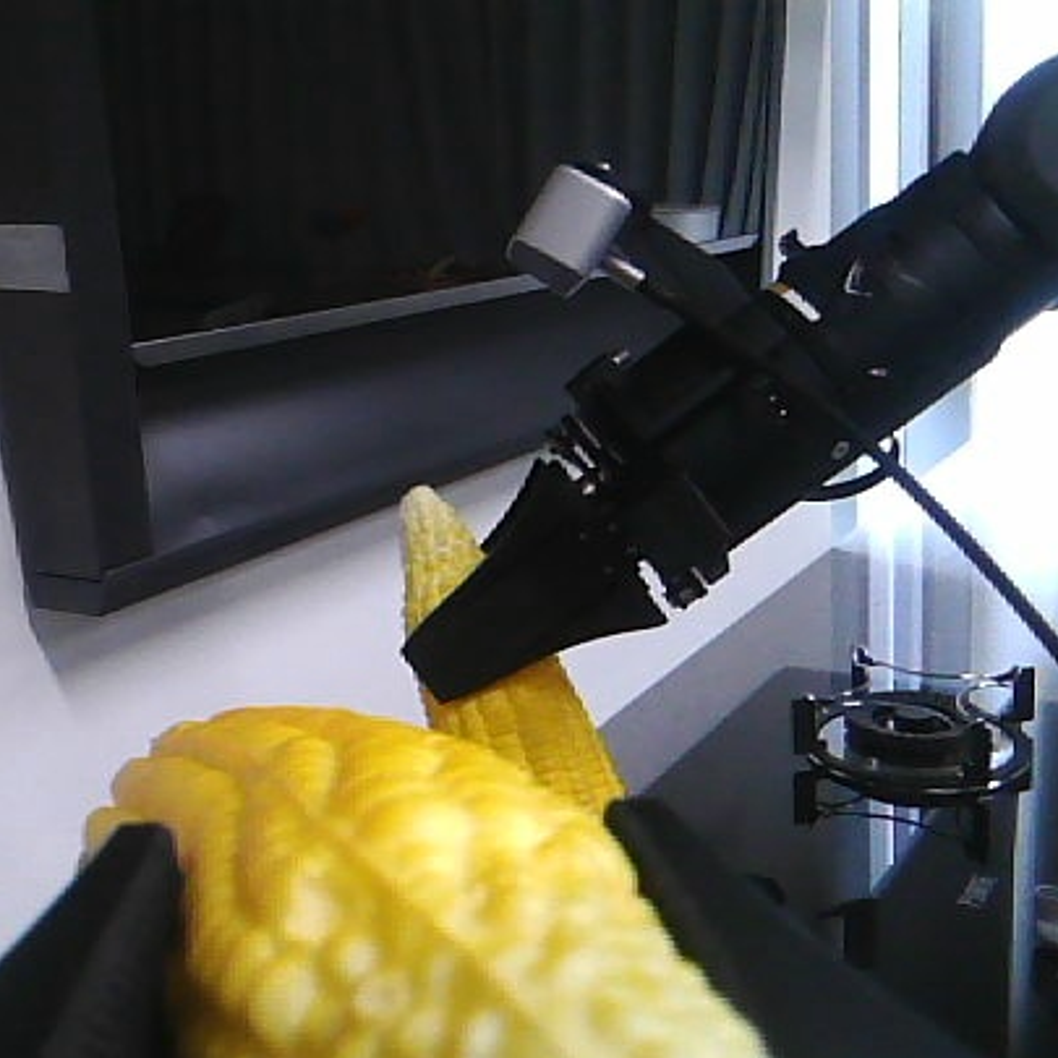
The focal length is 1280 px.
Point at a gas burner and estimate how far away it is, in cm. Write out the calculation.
Position in the image: (931, 743)
Endpoints: (796, 737), (1020, 724)
Apparent size = √((1020 − 796)² + (737 − 724)²) = 224 px
True size ≈ 17.3 cm
Depth = focal length × true size ÷ apparent size = 1280 × 17.3 ÷ 224 = 98.9 cm
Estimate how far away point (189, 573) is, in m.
0.680
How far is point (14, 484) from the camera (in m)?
0.645
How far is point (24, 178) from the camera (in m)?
0.584
